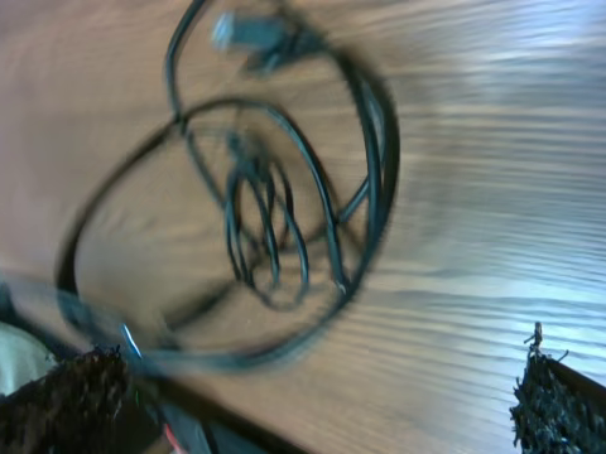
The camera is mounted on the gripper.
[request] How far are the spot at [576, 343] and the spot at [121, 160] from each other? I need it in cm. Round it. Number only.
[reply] 34
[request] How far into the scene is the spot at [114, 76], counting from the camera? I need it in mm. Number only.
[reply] 301
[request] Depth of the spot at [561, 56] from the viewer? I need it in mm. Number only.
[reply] 132
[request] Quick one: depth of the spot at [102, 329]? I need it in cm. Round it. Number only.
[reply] 56
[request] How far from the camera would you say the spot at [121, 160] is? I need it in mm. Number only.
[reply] 344
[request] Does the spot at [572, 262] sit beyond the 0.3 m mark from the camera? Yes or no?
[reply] no
